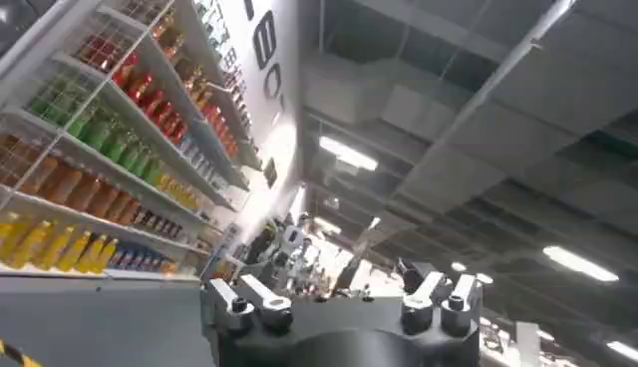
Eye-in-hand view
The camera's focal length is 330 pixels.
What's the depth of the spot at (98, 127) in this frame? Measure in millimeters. 1719 mm.
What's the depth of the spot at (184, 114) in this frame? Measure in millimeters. 2456 mm.
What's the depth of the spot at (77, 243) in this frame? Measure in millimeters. 1927 mm.
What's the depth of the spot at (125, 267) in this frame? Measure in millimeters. 2708 mm.
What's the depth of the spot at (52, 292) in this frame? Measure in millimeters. 1865 mm.
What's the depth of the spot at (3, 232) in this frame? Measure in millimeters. 1476 mm.
